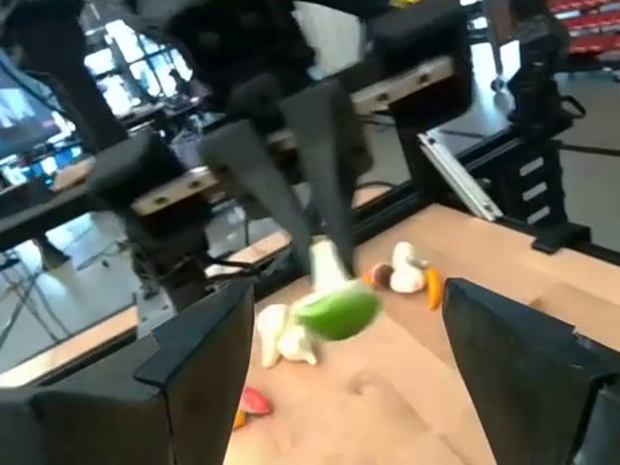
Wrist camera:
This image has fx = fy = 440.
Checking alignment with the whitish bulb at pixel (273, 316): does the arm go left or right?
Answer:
left
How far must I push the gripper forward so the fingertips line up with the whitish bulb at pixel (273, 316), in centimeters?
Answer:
roughly 29.1 centimeters
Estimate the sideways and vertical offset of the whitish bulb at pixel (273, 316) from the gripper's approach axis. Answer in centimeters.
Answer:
left: 5.3 centimeters / down: 18.3 centimeters
